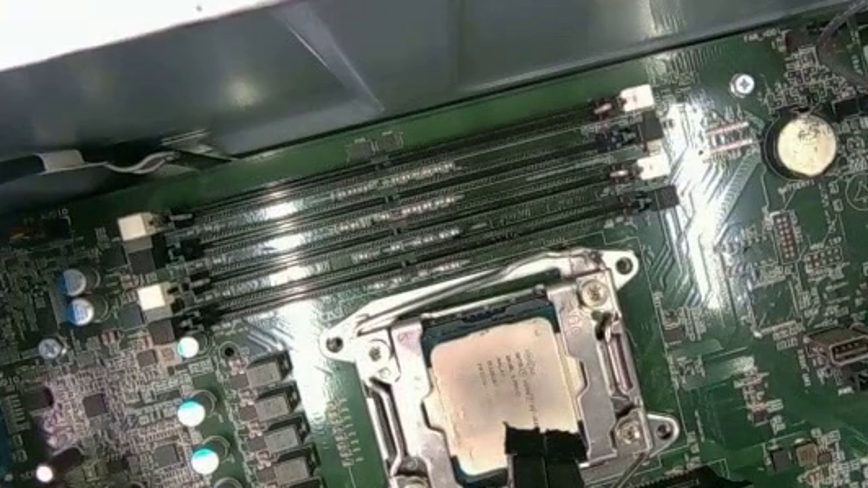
<question>Locate the cpu with one point.</question>
<answer>(501, 389)</answer>
<question>How wide should I open the fingers to get around the coin battery? Say it as you would aloud.</question>
<answer>twenty-four millimetres</answer>
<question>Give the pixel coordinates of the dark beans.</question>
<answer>not in view</answer>
